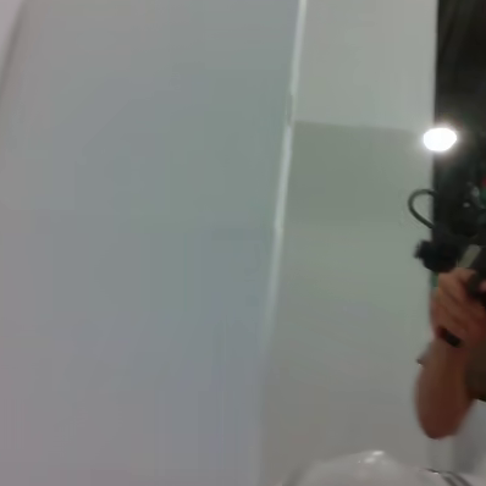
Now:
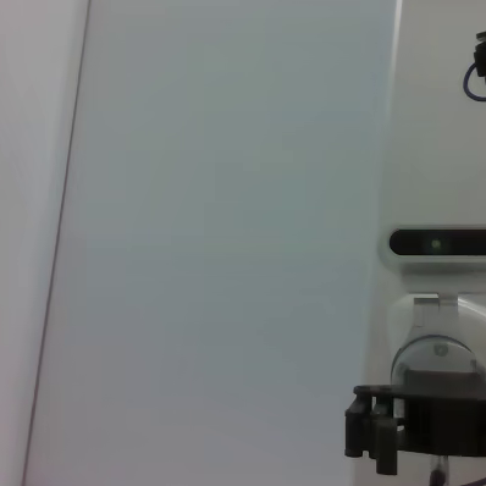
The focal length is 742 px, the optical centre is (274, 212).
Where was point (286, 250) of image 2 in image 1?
[156, 456]
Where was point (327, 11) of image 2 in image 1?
[212, 209]
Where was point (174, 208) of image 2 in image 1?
[34, 407]
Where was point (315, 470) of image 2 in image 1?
out of view
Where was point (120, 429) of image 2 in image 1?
out of view
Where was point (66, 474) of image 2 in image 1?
out of view
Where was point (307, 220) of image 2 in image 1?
[180, 421]
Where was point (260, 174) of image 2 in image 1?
[134, 369]
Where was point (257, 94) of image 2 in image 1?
[136, 286]
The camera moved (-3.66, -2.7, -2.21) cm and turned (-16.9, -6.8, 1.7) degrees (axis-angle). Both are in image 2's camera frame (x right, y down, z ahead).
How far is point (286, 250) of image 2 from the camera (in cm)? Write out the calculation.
Same point in image 1: (156, 456)
Lens distortion: small
With the camera's turn undone = (156, 456) rotated by (16.9, 6.8, -1.7) degrees = (253, 229)
Shift in x = 253 - 286 = -33 px
Pixels from centre = 253 - 274 = -21 px
Depth = (focal length * move right - pixels from centre * move ahead) / shift = (742 * (-3.66) - (-21) * (-2.21)) / (-33) = (-2715.72 - 46.41) / (-33) = -2762.13 / (-33) = 83.7 cm
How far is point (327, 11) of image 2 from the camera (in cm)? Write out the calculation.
Same point in image 1: (212, 209)
Lens distortion: small
With the camera's turn undone = (212, 209) rotated by (16.9, 6.8, -1.7) degrees = (297, -16)
Shift in x = 297 - 327 = -30 px
Pixels from centre = 297 - 274 = 23 px
Depth = (focal length * move right - pixels from centre * move ahead) / shift = (742 * (-3.66) - 23 * (-2.21)) / (-30) = (-2715.72 - (-50.83)) / (-30) = -2664.89 / (-30) = 88.8 cm
